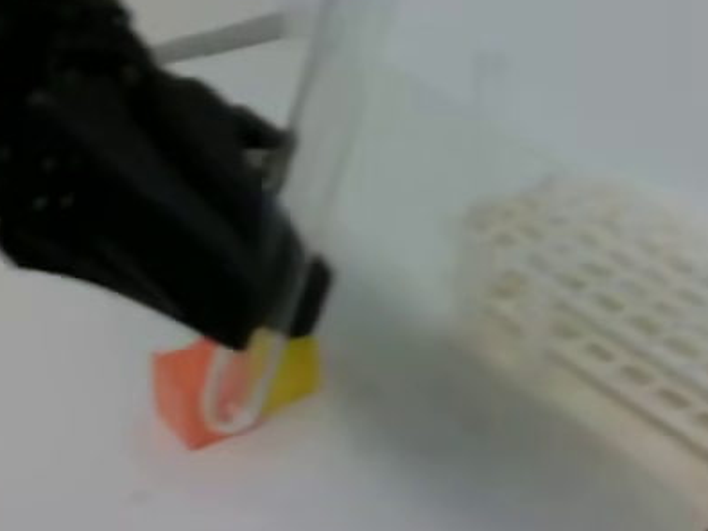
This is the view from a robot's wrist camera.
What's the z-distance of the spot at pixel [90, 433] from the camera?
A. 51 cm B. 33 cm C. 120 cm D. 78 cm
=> A
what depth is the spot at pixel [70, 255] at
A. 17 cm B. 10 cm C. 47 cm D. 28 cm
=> D
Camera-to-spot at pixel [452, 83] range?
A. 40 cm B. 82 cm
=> B
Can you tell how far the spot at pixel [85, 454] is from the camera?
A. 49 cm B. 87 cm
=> A
